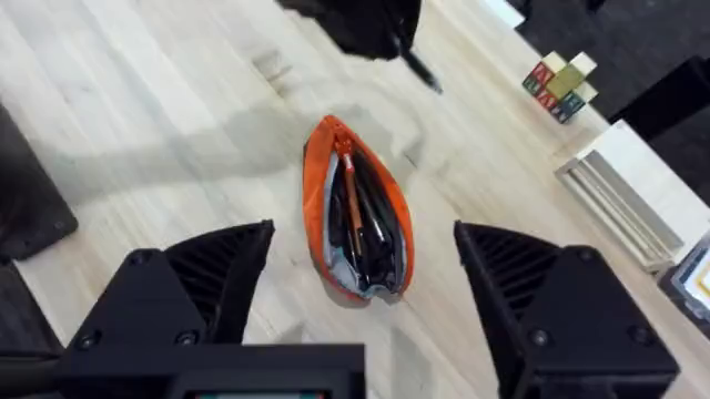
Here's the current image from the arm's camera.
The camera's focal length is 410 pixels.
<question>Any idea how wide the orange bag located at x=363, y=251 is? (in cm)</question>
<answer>Approximately 11.2 cm.</answer>
